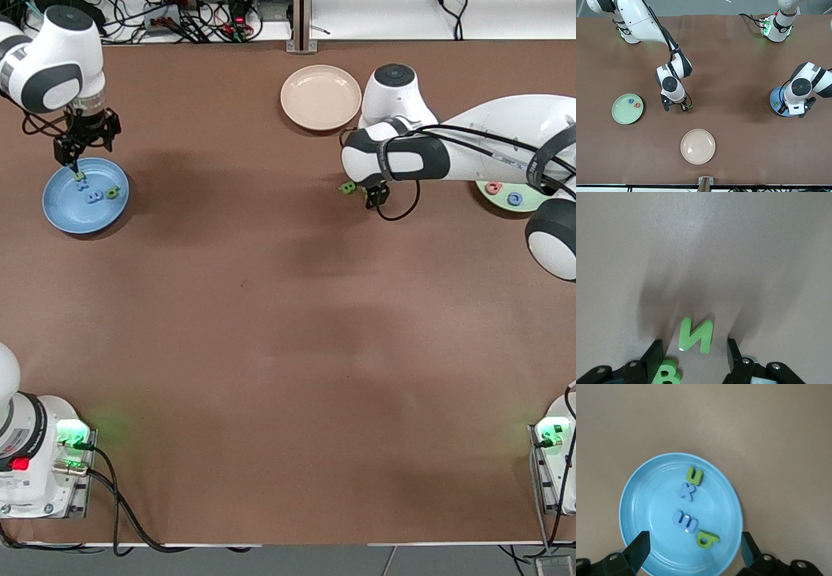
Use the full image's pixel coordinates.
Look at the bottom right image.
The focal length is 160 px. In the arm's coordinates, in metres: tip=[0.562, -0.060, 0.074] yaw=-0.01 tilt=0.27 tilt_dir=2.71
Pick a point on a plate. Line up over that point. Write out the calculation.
Plate: pixel (647, 504)
Where the gripper would land: (710, 523)
Gap right in the image ≈ -0.108 m
Gap up in the image ≈ 0.027 m
Image right, in the arm's axes = (cos(yaw), sin(yaw)) = (cos(-0.01), sin(-0.01)) = (1.000, -0.010)
Image up, in the arm's axes = (-sin(yaw), cos(yaw)) = (0.010, 1.000)
Move = gap right · image right + gap up · image up = -0.108 · (1.000, -0.010) + 0.027 · (0.010, 1.000) = (-0.108, 0.028) m
New position = tip + move = (0.562, -0.060) + (-0.108, 0.028) = (0.454, -0.032) m
Length of the move = √((-0.108)² + 0.028²) = 0.112 m
Lined up before moving (within 0.02 m)? 0.112 ≥ 0.02, so no
